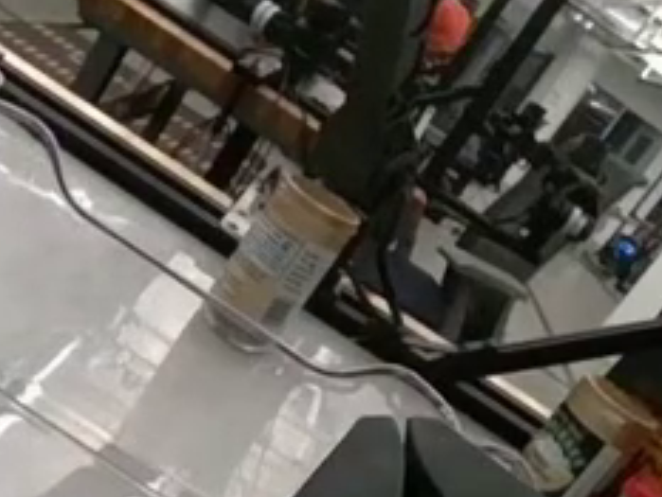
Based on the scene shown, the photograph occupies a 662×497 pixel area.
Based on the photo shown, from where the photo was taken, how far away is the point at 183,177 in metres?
0.84

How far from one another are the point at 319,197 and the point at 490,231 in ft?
5.15

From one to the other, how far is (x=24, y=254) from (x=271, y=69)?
56.34 inches

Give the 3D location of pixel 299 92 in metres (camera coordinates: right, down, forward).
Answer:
(-0.067, -0.326, 1.963)

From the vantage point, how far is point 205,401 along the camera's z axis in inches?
20.46

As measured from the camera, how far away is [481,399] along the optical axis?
80.1 cm

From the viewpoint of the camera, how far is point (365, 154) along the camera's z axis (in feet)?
2.23

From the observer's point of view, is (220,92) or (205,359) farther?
(220,92)

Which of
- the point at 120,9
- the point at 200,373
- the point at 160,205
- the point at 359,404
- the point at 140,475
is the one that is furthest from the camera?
the point at 120,9

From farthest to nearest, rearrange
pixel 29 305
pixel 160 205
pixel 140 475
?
pixel 160 205, pixel 29 305, pixel 140 475

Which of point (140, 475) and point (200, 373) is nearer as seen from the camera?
point (140, 475)

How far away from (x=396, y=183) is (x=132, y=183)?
22.0 centimetres

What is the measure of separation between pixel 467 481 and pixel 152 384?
0.43 metres

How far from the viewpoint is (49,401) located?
42.9cm

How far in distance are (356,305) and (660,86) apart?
4183 millimetres

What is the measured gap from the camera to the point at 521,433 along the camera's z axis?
796 millimetres

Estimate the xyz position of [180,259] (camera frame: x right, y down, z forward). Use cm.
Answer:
(-11.3, 0.9, 69.1)

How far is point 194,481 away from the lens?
44.0cm

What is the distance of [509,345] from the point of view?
0.80 m

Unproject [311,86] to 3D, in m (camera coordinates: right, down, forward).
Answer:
(-0.044, -0.347, 2.018)

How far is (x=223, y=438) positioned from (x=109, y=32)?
153.1 cm

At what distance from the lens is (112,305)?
0.56 meters
